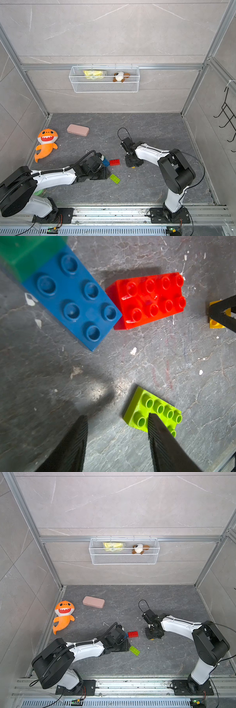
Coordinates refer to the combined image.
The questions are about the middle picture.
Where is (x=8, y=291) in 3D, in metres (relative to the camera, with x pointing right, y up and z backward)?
(-0.063, 0.034, -0.074)

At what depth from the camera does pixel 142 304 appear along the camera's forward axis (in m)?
0.095

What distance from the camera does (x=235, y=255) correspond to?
0.186 meters

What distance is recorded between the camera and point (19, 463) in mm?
88

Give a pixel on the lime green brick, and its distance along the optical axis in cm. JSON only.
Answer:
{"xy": [156, 405], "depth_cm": 12.4}

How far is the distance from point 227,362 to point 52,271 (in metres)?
0.251

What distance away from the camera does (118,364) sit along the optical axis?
0.374ft

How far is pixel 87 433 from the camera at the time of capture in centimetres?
10.7

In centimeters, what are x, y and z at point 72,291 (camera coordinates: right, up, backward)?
(-2.5, 3.3, -7.3)

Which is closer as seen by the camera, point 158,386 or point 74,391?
point 74,391

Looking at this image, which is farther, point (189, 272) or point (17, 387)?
point (189, 272)

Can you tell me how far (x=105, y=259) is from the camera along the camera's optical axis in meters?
0.098

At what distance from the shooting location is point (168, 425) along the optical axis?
0.139 m

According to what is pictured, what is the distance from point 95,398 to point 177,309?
9.7 centimetres

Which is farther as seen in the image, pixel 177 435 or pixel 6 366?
pixel 177 435

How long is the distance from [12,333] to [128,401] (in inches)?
3.96

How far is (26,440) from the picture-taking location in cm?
8.8
